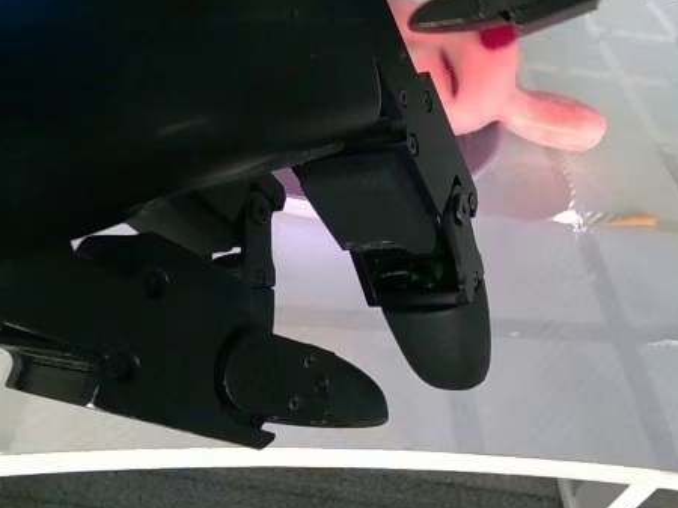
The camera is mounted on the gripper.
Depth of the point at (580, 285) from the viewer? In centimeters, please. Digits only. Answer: 30.5
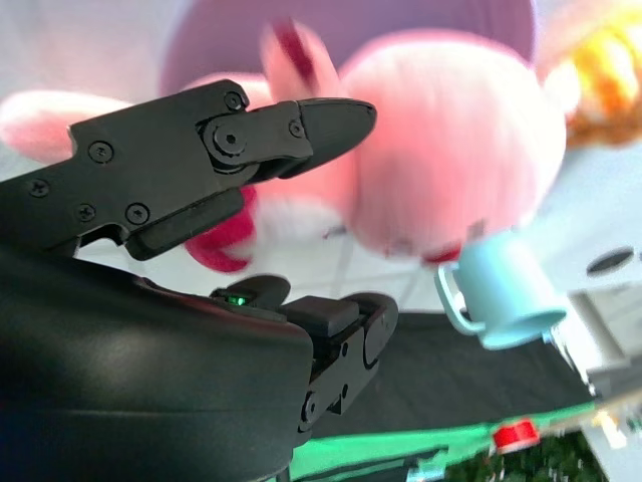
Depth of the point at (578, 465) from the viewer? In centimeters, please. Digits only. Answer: 370.6
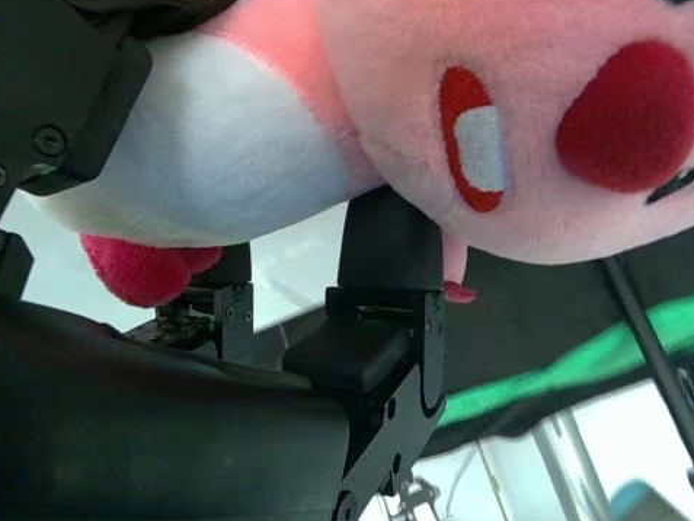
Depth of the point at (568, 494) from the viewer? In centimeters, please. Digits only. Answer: 144.2
